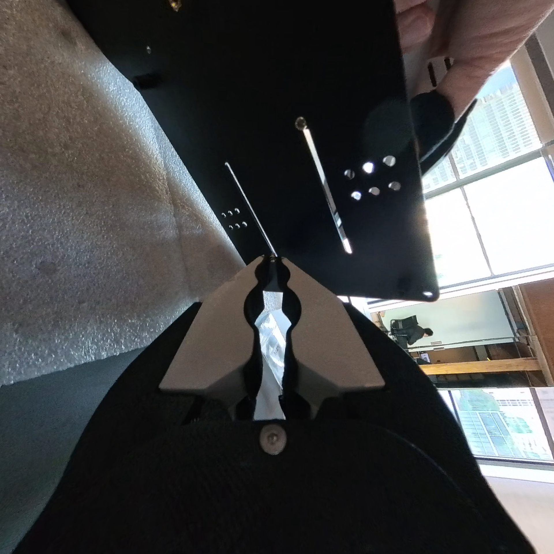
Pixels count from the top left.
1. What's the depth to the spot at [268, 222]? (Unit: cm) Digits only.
14.5
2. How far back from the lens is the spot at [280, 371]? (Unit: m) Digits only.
0.193
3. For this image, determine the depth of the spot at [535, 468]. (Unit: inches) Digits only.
103.1
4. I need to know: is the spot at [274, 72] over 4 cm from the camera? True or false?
True.
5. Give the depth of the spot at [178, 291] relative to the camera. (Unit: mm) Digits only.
131
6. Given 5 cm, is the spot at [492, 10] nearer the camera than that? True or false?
False.
